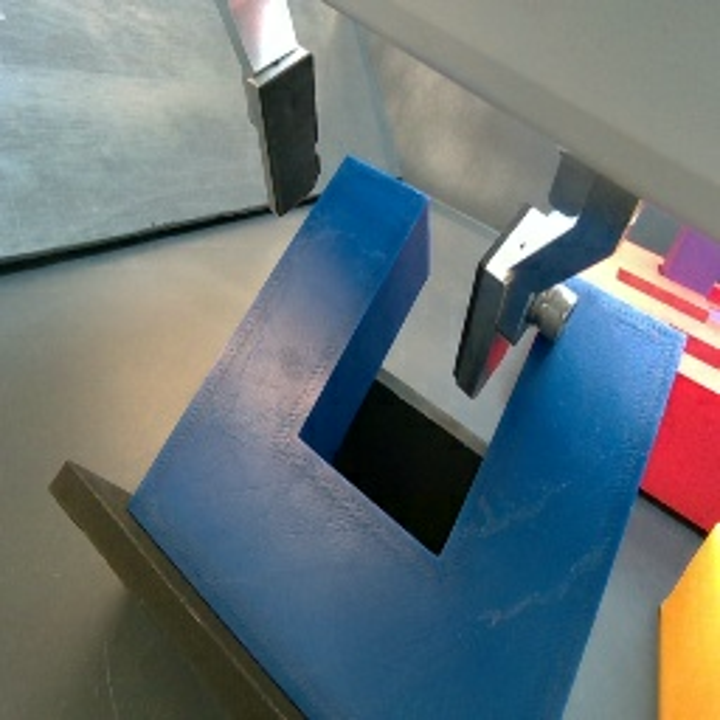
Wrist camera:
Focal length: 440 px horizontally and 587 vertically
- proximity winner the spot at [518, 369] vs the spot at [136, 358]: The spot at [136, 358]
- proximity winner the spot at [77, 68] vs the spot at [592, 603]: The spot at [592, 603]
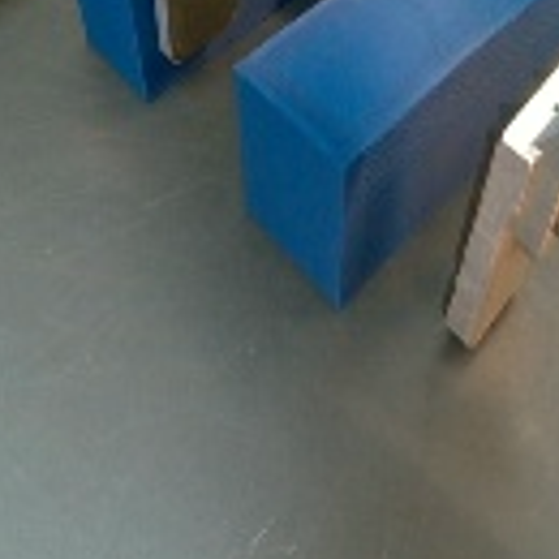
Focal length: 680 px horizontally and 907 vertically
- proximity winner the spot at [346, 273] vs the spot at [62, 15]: The spot at [346, 273]
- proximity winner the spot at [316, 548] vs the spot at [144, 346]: The spot at [316, 548]
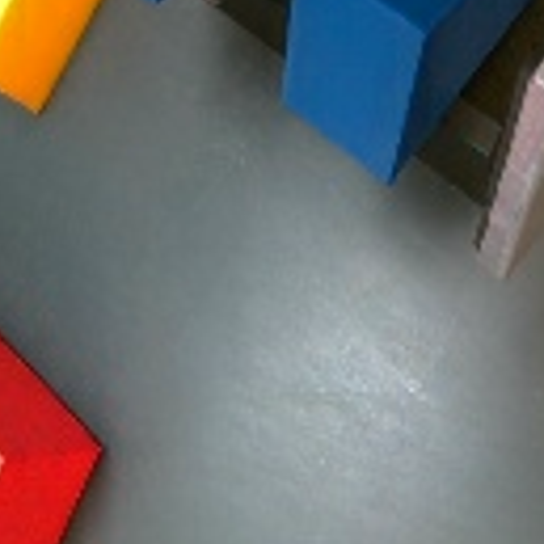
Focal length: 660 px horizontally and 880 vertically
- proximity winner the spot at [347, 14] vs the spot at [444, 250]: The spot at [347, 14]
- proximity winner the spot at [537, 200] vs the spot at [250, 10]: The spot at [537, 200]
